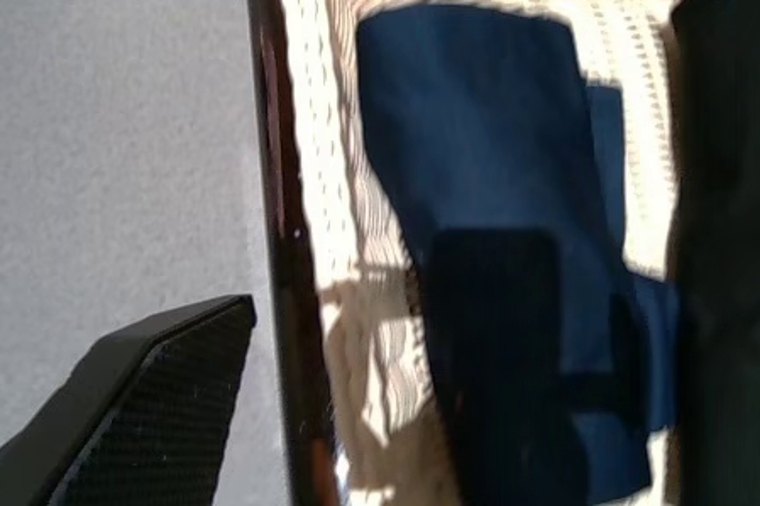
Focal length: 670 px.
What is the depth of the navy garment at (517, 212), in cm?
26.1
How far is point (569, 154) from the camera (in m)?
0.277
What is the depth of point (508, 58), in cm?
27.0
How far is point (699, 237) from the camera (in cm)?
29.6
